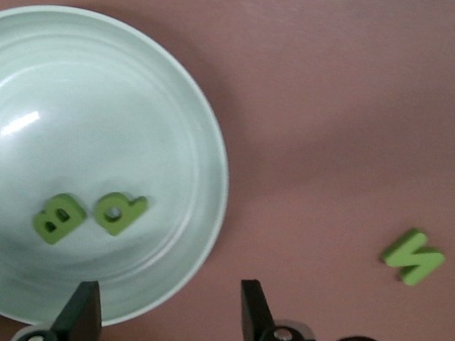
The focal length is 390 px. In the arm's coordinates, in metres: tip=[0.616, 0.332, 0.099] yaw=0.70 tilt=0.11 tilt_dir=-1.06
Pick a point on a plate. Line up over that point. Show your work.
Plate: pixel (47, 125)
Spot straight below the gripper: (180, 213)
Offset right in the image ≈ -0.084 m
Offset up in the image ≈ 0.057 m
Image right, in the arm's axes = (cos(yaw), sin(yaw)) = (cos(0.70), sin(0.70)) = (0.765, 0.644)
Image up, in the arm's axes = (-sin(yaw), cos(yaw)) = (-0.644, 0.765)
Move = offset right × image right + offset up × image up = -0.084 × (0.765, 0.644) + 0.057 × (-0.644, 0.765) = (-0.101, -0.010) m
New position = tip + move = (0.616, 0.332) + (-0.101, -0.010) = (0.515, 0.322) m
Length of the move = √((-0.101)² + (-0.010)²) = 0.101 m
Lined up to begin with (within 0.02 m)? 0.101 ≥ 0.02, so no
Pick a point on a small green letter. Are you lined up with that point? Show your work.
Small green letter: pixel (116, 211)
Spot straight below the gripper: (180, 213)
Offset right in the image ≈ -0.043 m
Offset up in the image ≈ 0.001 m
Image right, in the arm's axes = (cos(yaw), sin(yaw)) = (cos(0.70), sin(0.70)) = (0.765, 0.644)
Image up, in the arm's axes = (-sin(yaw), cos(yaw)) = (-0.644, 0.765)
Move = offset right × image right + offset up × image up = -0.043 × (0.765, 0.644) + 0.001 × (-0.644, 0.765) = (-0.034, -0.027) m
New position = tip + move = (0.616, 0.332) + (-0.034, -0.027) = (0.582, 0.305) m
Length of the move = √((-0.034)² + (-0.027)²) = 0.043 m
Lined up (within 0.02 m)? 0.043 ≥ 0.02, so no
